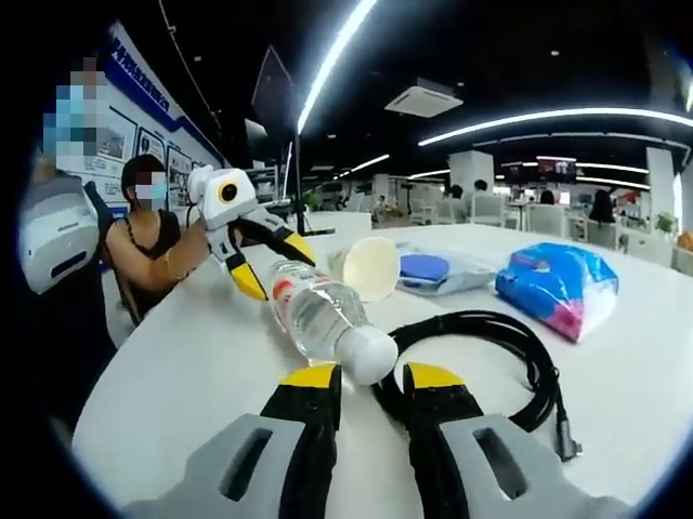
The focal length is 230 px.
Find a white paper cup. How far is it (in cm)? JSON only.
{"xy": [366, 265], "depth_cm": 25.1}
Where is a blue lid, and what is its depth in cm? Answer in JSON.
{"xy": [415, 265], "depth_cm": 33.1}
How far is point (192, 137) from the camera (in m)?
2.392
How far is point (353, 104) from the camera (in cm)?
329.3
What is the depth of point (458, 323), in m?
0.185
